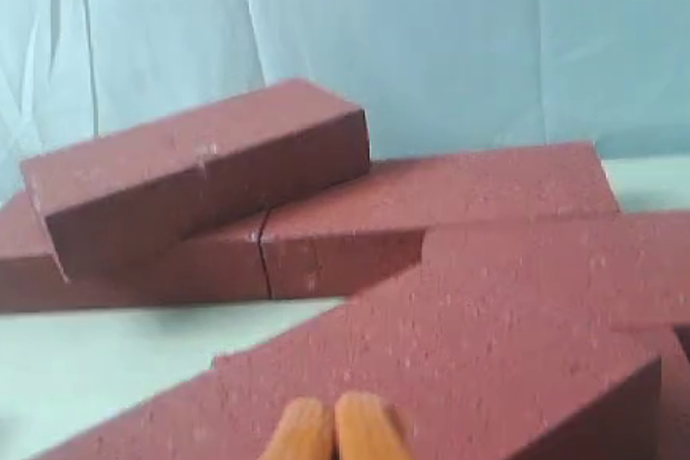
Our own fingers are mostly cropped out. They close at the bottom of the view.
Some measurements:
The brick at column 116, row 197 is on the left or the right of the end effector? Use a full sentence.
Compared with the jaws, the brick at column 116, row 197 is off to the left.
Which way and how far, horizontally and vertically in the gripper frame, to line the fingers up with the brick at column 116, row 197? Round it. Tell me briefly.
Move the gripper 14 cm left and 8 cm down.
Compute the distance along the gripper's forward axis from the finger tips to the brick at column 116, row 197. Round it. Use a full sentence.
The approach depth from the fingertips to the brick at column 116, row 197 is about 39 cm.
